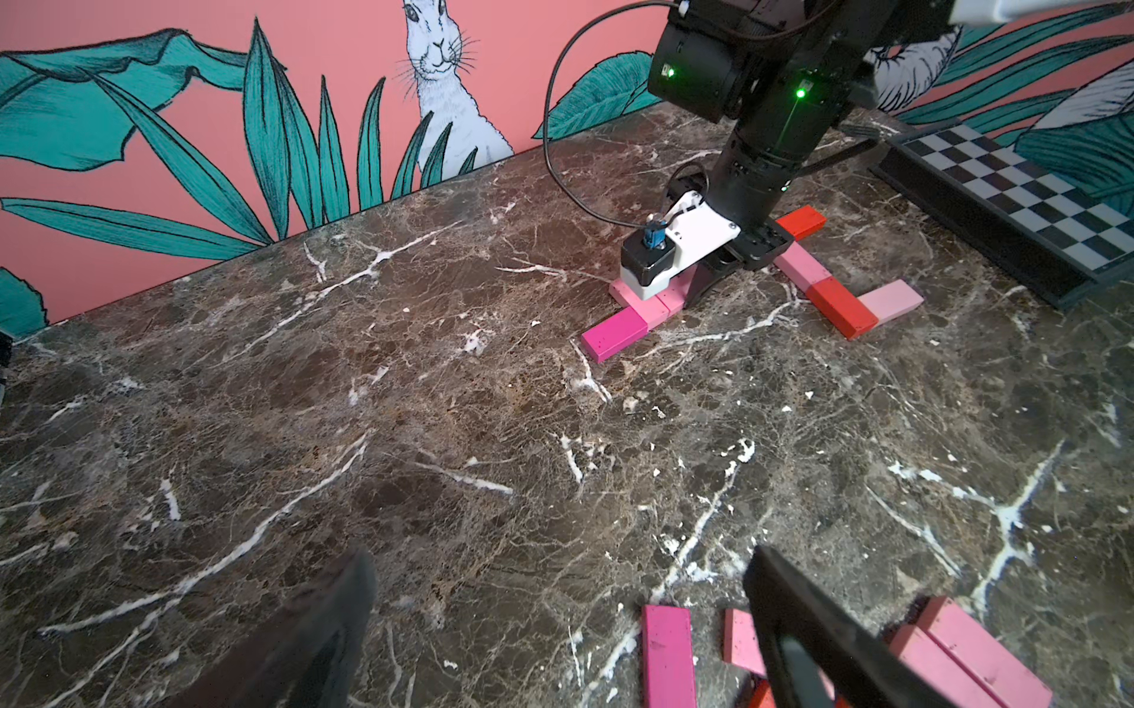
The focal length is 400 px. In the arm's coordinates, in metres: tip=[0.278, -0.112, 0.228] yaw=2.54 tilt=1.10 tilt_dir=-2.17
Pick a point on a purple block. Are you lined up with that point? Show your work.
Purple block: pixel (620, 330)
Going straight down, the gripper lands at: (565, 623)
Offset right in the picture ≈ 0.057 m
Offset up in the picture ≈ 0.220 m
Picture right, in the arm's axes = (cos(yaw), sin(yaw)) = (cos(2.54), sin(2.54)) = (-0.824, 0.566)
Picture up, in the arm's axes = (-sin(yaw), cos(yaw)) = (-0.566, -0.824)
Move = offset right × picture right + offset up × picture up = 0.057 × (-0.824, 0.566) + 0.220 × (-0.566, -0.824) = (-0.171, -0.149) m
Target = tip + move = (0.278, -0.112) + (-0.171, -0.149) = (0.107, -0.261) m
Length of the move = √((-0.171)² + (-0.149)²) = 0.227 m
Lined up (within 0.02 m)? 0.227 ≥ 0.02, so no
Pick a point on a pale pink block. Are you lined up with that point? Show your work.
Pale pink block: pixel (947, 623)
Going straight down, the gripper lands at: (565, 623)
Offset right in the picture ≈ 0.246 m
Offset up in the picture ≈ -0.002 m
Picture right, in the arm's axes = (cos(yaw), sin(yaw)) = (cos(2.54), sin(2.54)) = (-0.824, 0.566)
Picture up, in the arm's axes = (-sin(yaw), cos(yaw)) = (-0.566, -0.824)
Move = offset right × picture right + offset up × picture up = 0.246 × (-0.824, 0.566) + (-0.002) × (-0.566, -0.824) = (-0.202, 0.141) m
Target = tip + move = (0.278, -0.112) + (-0.202, 0.141) = (0.076, 0.029) m
Length of the move = √((-0.202)² + 0.141²) = 0.246 m
Lined up (within 0.02 m)? 0.246 ≥ 0.02, so no
